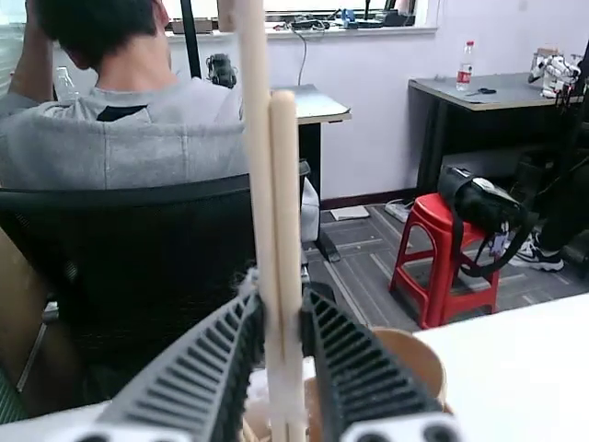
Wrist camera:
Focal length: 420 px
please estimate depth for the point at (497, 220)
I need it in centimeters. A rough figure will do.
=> 150
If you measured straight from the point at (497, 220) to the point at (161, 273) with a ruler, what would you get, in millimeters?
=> 1265
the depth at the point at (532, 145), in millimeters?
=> 2636
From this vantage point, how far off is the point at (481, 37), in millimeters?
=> 2545
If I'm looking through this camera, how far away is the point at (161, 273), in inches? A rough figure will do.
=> 26
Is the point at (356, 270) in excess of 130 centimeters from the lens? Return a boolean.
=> True
